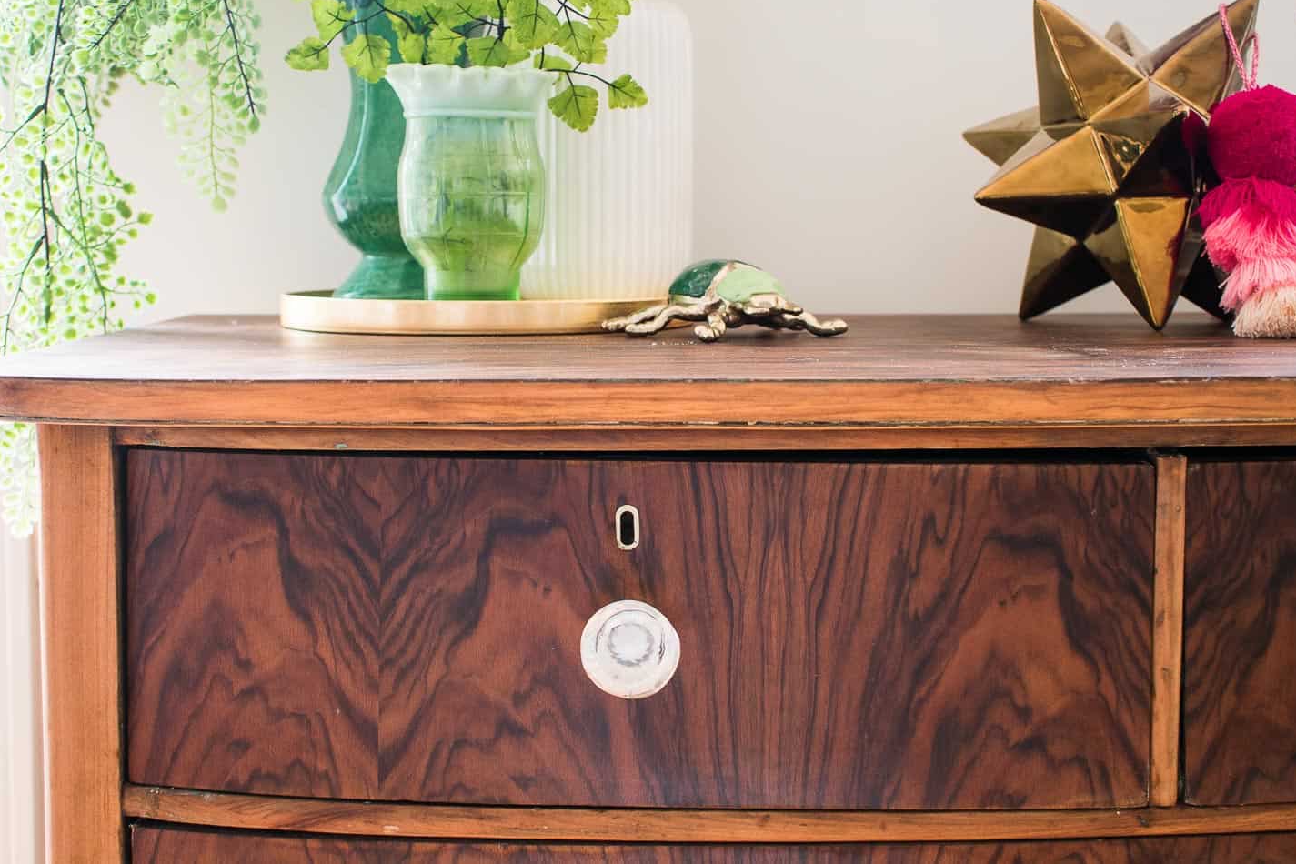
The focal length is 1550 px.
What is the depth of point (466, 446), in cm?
74.7
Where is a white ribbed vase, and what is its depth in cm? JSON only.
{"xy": [622, 173], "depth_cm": 102.0}
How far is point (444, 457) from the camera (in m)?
0.748
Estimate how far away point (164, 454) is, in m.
0.760
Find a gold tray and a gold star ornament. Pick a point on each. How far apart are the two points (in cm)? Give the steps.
Gold tray: at (447, 315), depth ≈ 93.1 cm
Gold star ornament: at (1111, 160), depth ≈ 94.0 cm
Difference across the image ≈ 41.3 cm
Depth difference = 94.0 - 93.1 = 0.9 cm
Total distance = √(difference across the image² + depth difference²) = √(41.3² + 0.9²) = 41.3 cm
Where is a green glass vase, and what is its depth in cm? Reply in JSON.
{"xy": [471, 176], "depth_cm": 93.1}
